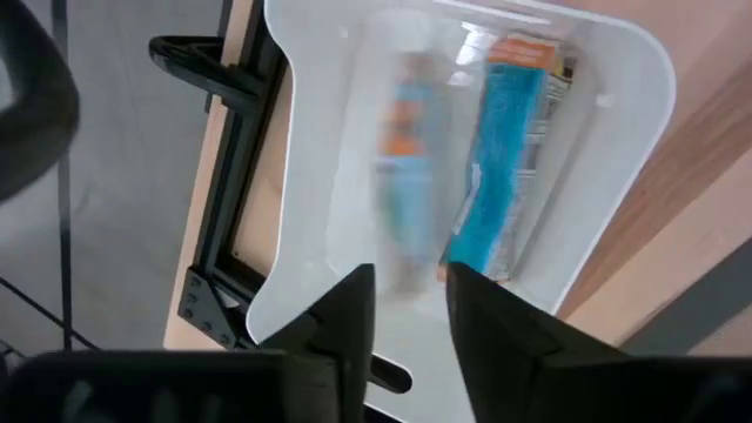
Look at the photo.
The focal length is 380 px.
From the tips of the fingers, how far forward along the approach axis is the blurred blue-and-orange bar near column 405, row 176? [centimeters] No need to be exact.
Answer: 12
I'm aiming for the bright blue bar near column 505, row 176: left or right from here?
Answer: right
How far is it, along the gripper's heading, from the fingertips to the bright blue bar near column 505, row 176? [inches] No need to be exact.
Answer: 3
